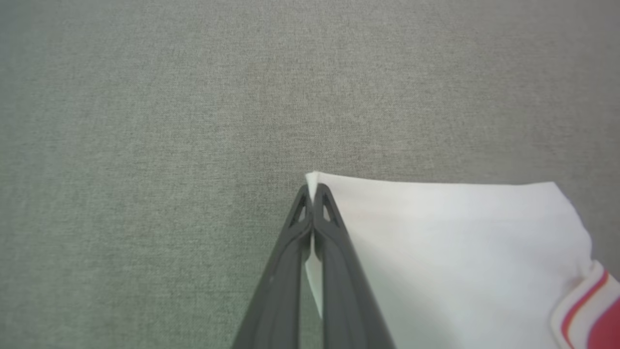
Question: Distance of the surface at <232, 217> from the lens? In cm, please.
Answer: Close to 11.8 cm.

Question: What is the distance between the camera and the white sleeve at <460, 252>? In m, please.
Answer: The white sleeve at <460, 252> sits about 0.119 m away.

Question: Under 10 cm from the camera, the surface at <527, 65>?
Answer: no

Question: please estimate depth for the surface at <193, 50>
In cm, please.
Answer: 15.5 cm from the camera.

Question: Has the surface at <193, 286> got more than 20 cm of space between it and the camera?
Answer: no

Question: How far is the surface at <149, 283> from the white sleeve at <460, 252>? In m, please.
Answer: Roughly 0.154 m.

